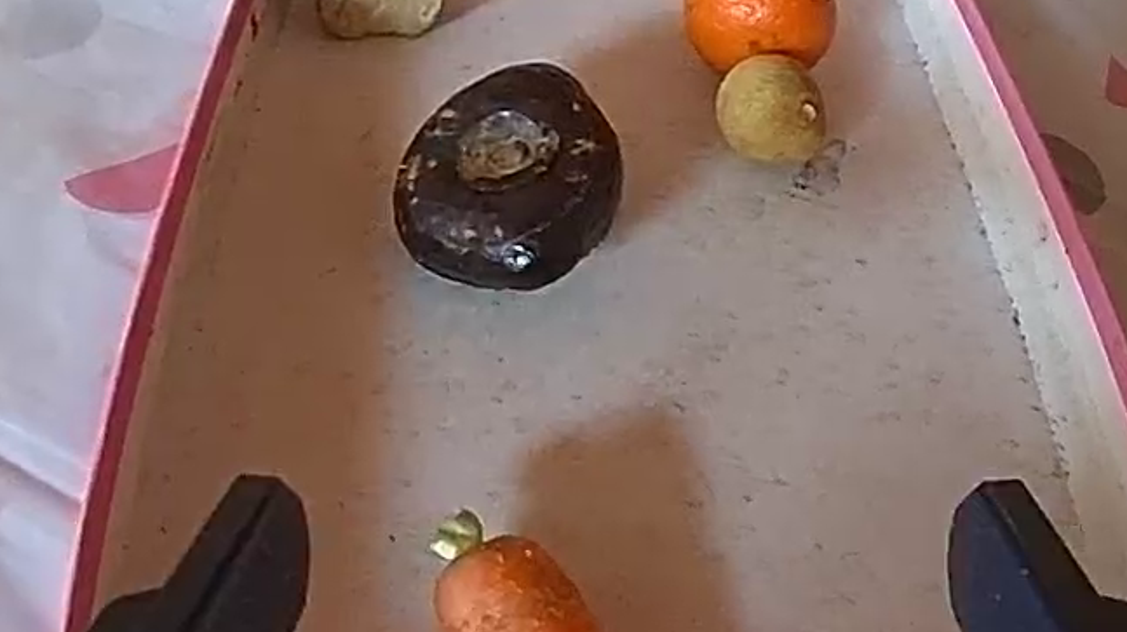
[request] Ignoring how they appear in the image, which is smaller: the dark fruit at 512,174 or the small yellowish fruit at 774,119?
1. the small yellowish fruit
2. the dark fruit
[reply] 1
[request] I need the dark fruit at 512,174 at the small yellowish fruit at 774,119. Do I move it left or right in the picture?
1. right
2. left
[reply] 1
[request] Which horizontal direction in the frame leads the carrot to the small yellowish fruit at 774,119?
1. right
2. left
[reply] 1
[request] When the carrot is the comparison point, does the small yellowish fruit at 774,119 sit farther from the camera or closer to it?
1. closer
2. farther
[reply] 2
